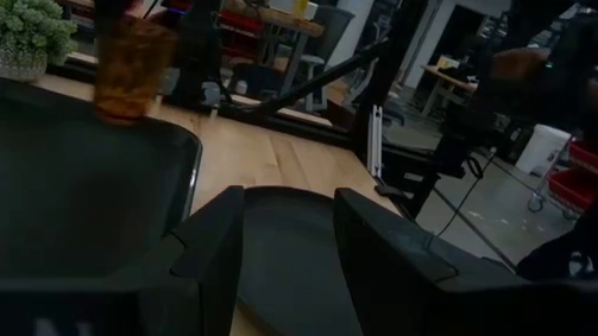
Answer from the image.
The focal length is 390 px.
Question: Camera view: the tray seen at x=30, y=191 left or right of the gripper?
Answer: left

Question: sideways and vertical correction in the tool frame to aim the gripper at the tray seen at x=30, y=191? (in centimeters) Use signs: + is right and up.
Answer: (-23.8, -12.1)

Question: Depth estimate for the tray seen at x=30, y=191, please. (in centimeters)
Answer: 38.0

